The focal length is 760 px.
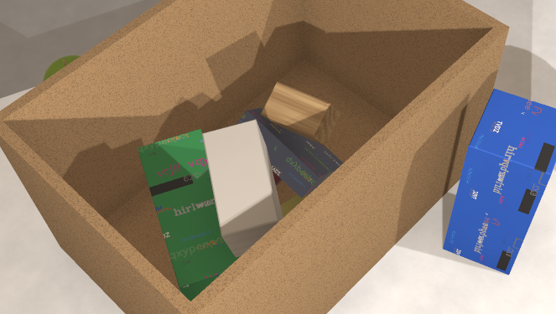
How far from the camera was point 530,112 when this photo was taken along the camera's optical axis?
661 millimetres

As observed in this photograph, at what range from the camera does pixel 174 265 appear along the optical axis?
0.66m

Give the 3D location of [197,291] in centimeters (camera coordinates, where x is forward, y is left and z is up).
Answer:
(65.9, 6.9, -11.6)

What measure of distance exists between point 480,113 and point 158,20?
1.081 feet

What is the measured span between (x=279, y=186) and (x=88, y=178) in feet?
0.68

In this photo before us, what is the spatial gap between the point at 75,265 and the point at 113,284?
128mm

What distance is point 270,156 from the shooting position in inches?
28.98

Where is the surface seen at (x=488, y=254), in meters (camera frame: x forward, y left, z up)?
(0.762, -0.211, -0.098)

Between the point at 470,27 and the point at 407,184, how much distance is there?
156 mm

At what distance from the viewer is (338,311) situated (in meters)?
0.76

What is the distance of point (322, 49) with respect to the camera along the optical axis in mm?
910

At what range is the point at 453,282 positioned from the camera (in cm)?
77.3

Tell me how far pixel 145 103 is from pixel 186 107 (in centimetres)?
6.6

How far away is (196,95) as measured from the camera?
82.9 cm

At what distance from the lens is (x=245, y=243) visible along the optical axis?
0.63m

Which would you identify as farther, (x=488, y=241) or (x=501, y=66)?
(x=501, y=66)

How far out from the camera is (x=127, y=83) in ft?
2.41

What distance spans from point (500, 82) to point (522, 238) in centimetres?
27.0

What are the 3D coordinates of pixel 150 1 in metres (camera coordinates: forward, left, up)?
(1.936, 0.323, 0.396)
